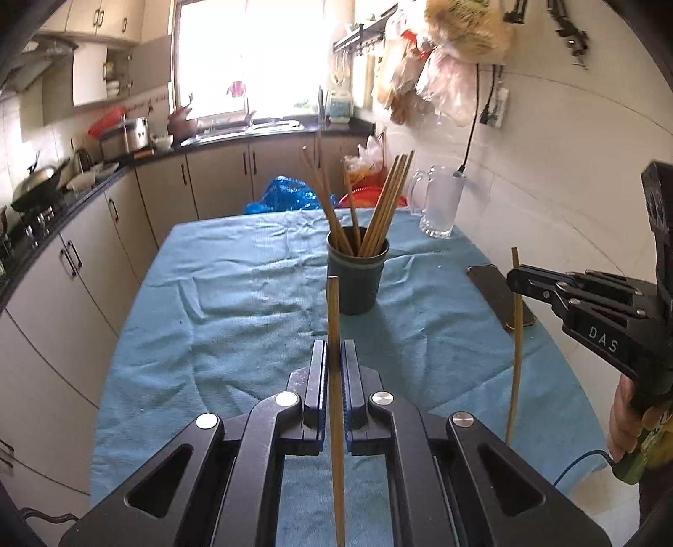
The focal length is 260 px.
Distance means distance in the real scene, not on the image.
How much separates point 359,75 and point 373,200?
3.375 feet

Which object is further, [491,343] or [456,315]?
[456,315]

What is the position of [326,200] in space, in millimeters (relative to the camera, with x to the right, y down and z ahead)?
(-11, -103, 323)

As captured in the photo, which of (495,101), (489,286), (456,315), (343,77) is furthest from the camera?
(343,77)

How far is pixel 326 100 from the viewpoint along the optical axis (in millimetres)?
1560

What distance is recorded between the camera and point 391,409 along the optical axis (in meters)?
0.07

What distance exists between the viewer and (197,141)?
1.24 meters

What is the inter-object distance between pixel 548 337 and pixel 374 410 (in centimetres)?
45.7

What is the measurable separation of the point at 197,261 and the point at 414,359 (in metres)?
0.41

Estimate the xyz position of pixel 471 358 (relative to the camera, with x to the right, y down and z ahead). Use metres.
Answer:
(0.194, 0.110, 0.319)

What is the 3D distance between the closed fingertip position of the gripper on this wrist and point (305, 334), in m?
0.22

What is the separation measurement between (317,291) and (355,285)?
9.1cm

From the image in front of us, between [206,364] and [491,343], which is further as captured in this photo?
[491,343]

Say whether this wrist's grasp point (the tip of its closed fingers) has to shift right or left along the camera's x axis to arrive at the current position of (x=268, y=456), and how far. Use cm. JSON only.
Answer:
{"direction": "left", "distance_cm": 1.7}

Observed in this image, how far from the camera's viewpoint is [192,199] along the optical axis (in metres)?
1.34

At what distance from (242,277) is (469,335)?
38.0 centimetres

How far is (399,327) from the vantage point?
0.36 m

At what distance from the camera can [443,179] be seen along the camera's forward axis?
487 millimetres

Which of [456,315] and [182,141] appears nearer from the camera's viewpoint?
[456,315]

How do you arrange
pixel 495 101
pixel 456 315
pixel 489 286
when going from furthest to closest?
pixel 495 101, pixel 489 286, pixel 456 315

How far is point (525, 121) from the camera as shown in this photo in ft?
1.35

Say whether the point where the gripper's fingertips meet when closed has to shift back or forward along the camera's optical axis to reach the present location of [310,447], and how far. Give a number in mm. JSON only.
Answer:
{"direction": "back", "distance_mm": 63}

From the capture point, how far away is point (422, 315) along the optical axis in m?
0.38

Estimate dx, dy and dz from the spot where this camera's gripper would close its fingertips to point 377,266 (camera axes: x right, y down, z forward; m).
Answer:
(0.055, -0.053, 0.194)

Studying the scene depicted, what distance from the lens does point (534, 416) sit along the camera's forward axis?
0.24 m

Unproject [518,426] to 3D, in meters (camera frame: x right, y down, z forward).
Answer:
(0.238, 0.187, 0.231)

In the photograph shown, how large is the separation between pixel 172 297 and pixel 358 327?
30.9cm
